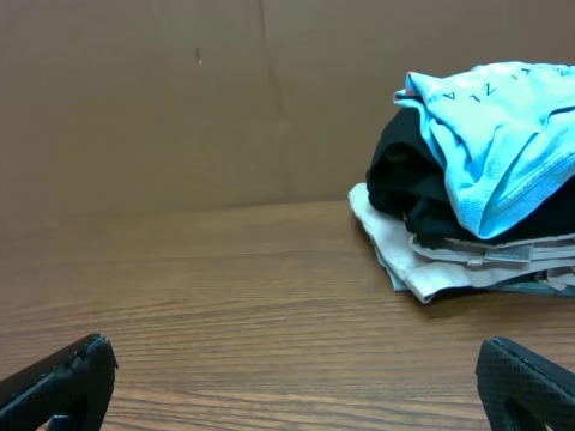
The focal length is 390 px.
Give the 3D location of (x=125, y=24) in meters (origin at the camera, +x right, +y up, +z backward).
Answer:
(-0.227, 0.267, -0.543)

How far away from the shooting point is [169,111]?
23.66 inches

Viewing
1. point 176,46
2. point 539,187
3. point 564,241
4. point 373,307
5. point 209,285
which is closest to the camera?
point 539,187

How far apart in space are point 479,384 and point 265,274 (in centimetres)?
38.3

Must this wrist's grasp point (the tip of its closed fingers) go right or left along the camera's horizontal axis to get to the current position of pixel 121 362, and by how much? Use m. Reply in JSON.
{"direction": "left", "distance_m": 0.157}

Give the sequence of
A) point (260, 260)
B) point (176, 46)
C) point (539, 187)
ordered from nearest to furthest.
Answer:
point (539, 187) < point (260, 260) < point (176, 46)

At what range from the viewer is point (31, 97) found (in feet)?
2.024

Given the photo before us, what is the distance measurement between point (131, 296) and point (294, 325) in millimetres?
211

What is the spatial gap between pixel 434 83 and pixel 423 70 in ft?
0.550

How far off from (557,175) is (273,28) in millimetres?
398

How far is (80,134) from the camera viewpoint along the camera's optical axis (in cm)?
63.9

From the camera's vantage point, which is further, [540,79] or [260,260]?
[260,260]

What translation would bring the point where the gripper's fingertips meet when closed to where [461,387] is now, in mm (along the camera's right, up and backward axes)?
(131, -96, -196)

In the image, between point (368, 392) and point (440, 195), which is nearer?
point (368, 392)

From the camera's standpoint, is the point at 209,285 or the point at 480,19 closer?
the point at 209,285

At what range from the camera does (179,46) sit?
1.803 ft

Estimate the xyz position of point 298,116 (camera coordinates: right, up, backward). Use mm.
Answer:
(18, 149, -583)

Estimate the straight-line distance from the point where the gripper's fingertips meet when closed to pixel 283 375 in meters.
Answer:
0.252

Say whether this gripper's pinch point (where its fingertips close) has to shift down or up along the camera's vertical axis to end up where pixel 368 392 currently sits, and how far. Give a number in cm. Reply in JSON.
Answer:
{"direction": "down", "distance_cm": 10.2}

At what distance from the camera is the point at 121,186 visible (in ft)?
2.236

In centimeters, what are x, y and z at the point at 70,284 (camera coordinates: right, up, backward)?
(-28.3, -9.0, -50.9)

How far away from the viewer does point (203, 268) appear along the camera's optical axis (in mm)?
500

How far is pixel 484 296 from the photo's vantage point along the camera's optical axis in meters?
0.378

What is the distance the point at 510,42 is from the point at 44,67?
671 millimetres

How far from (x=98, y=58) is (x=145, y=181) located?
202 millimetres

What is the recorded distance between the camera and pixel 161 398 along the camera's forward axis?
32.2 cm

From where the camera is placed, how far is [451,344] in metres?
0.330
